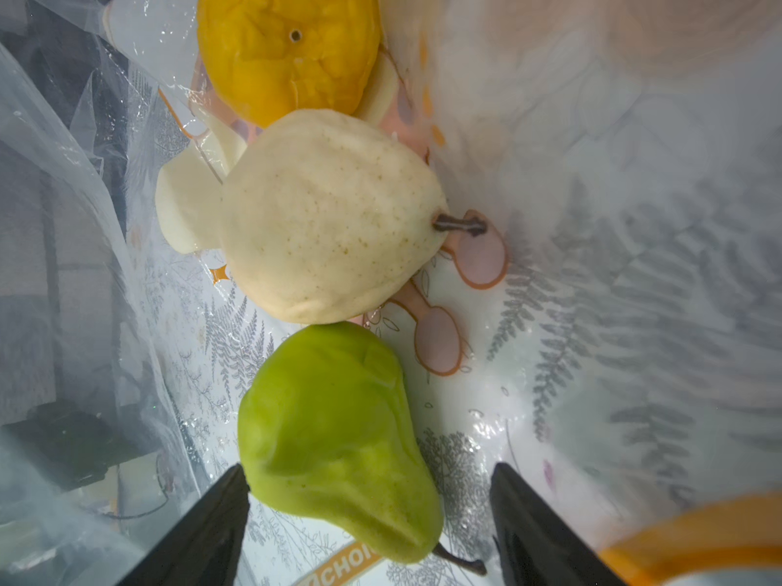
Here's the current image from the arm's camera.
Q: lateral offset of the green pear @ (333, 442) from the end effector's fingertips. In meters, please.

For the green pear @ (333, 442): 0.011 meters left.

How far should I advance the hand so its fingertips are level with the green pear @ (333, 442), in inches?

That'd be 0.4 inches.

